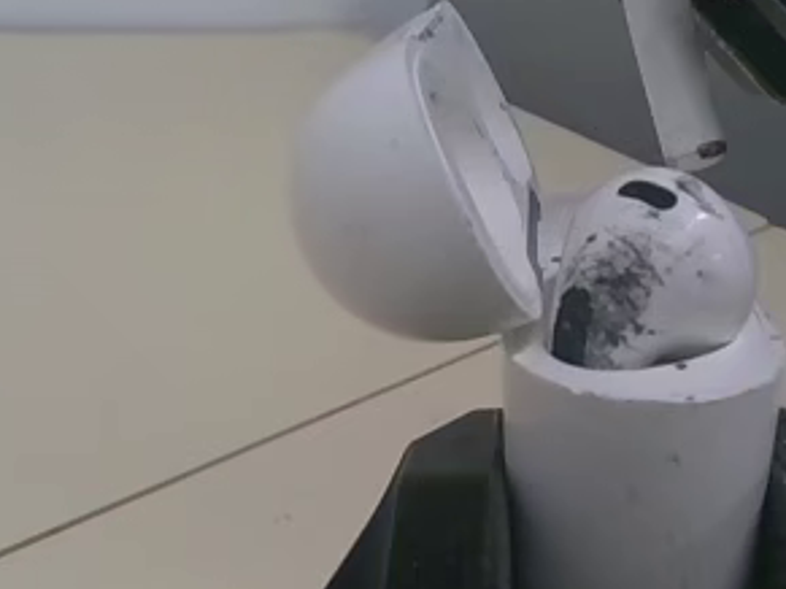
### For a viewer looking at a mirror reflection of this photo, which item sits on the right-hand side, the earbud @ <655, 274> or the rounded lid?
the rounded lid

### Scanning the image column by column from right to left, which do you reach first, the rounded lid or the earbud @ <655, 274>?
the earbud

